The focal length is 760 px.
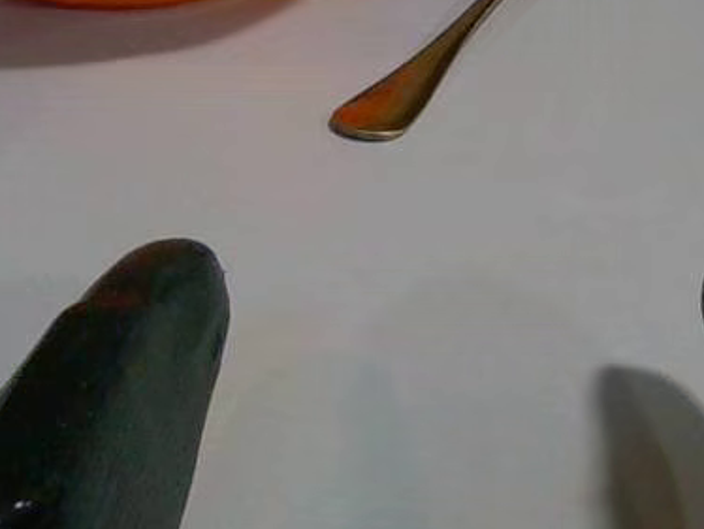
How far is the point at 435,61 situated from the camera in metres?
0.224

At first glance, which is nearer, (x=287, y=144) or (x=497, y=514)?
(x=497, y=514)

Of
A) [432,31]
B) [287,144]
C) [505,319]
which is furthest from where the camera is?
[432,31]

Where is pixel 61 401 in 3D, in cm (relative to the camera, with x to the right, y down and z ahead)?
(-2.4, 1.1, 6.8)

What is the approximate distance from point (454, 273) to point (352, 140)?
58 mm

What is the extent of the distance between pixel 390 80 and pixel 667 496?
13.7cm

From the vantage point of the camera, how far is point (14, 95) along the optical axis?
0.221 metres

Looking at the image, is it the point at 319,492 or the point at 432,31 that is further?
the point at 432,31

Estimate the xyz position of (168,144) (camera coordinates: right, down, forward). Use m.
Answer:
(-0.046, -0.031, 0.197)

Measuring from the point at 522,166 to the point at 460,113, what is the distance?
0.029m

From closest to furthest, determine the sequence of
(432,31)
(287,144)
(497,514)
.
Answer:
(497,514)
(287,144)
(432,31)

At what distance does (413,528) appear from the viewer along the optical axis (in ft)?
0.366

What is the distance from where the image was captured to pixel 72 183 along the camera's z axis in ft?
0.598

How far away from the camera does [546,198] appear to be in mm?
173

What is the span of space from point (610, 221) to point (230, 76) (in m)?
0.120

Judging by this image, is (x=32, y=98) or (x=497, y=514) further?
(x=32, y=98)

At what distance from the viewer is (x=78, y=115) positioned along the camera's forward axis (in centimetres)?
21.0

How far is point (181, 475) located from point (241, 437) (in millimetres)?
36

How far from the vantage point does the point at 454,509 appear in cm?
11.4

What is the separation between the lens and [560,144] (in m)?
0.192

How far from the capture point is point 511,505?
114 millimetres

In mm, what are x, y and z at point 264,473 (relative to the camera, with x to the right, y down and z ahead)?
(-13, 31, 119)

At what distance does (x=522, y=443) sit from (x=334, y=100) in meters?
0.121
